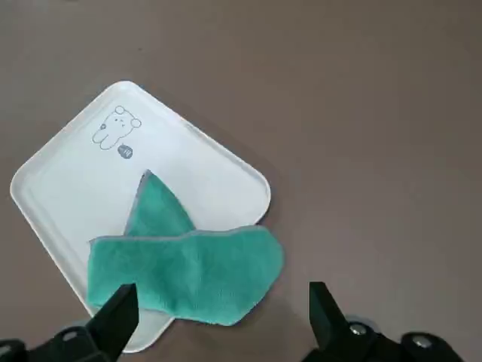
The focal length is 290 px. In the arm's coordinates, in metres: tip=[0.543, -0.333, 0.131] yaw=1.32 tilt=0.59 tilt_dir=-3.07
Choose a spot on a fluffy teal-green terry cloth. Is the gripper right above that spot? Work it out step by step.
Fluffy teal-green terry cloth: pixel (208, 277)
Spot straight below the gripper: (258, 298)
Offset right in the image ≈ -0.045 m
Offset up in the image ≈ 0.017 m
Image right, in the arm's axes = (cos(yaw), sin(yaw)) = (cos(1.32), sin(1.32)) = (0.248, 0.969)
Image up, in the arm's axes = (-sin(yaw), cos(yaw)) = (-0.969, 0.248)
Move = offset right * image right + offset up * image up = -0.045 * (0.248, 0.969) + 0.017 * (-0.969, 0.248) = (-0.028, -0.039) m
Target = tip + move = (0.543, -0.333) + (-0.028, -0.039) = (0.515, -0.372) m
Length of the move = sqrt((-0.028)^2 + (-0.039)^2) = 0.048 m
Lined up (within 0.02 m)? 0.048 >= 0.02, so no
